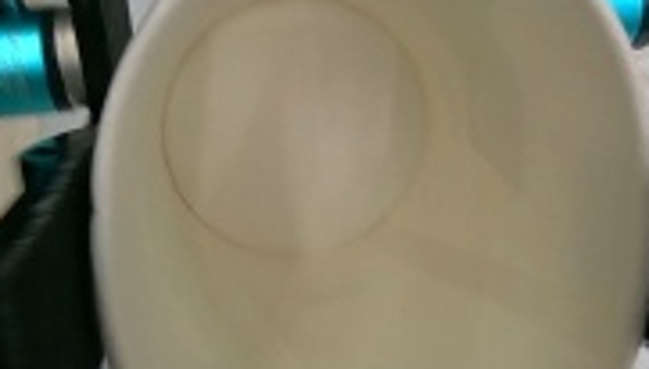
Question: please estimate depth for the spot at pixel (234, 184)
Tell me briefly.
Answer: Maybe 13.6 centimeters.

Question: What's the as-the-crow-flies distance from the spot at pixel (234, 184) to the spot at pixel (575, 120)? Tell me briefly.
Answer: Somewhere around 6.0 centimeters.

Question: How far does the spot at pixel (84, 309) lie from the point of view of this shot? Tell me briefly.
Answer: It's 8.5 centimeters away.

Question: Estimate the distance from the camera to the spot at pixel (521, 252). Tell me briefly.
Answer: Depth: 11.0 centimeters.

Question: Tell me how far into the scene the spot at pixel (403, 220) sits, measured from the camera. Tell me briefly.
Answer: 13.5 centimeters from the camera.

Question: The spot at pixel (482, 12): less than 20 centimeters from camera?
Answer: yes

Question: Taking 5.1 centimeters as the threshold, is the spot at pixel (575, 120) beyond it from the camera?
Answer: yes

Question: From the camera, how far is the spot at pixel (30, 44)? Tell me briefly.
Answer: 10.6 centimeters, roughly.

